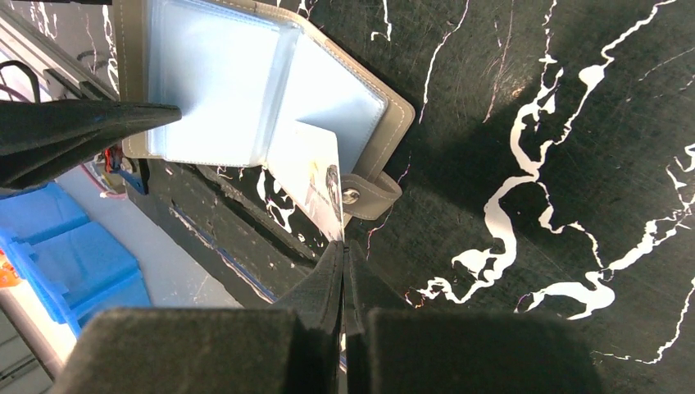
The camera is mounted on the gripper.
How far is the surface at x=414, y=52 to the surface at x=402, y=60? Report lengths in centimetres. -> 0.6 centimetres
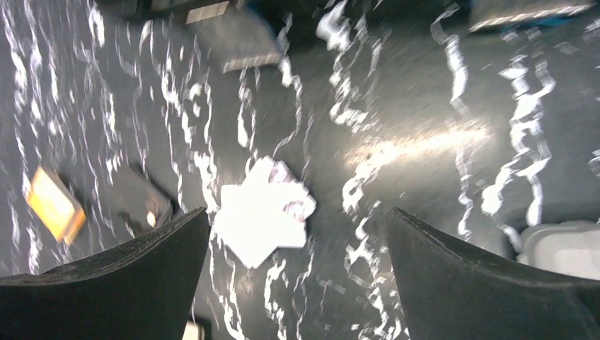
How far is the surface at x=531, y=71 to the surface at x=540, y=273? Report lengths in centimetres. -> 20.9 centimetres
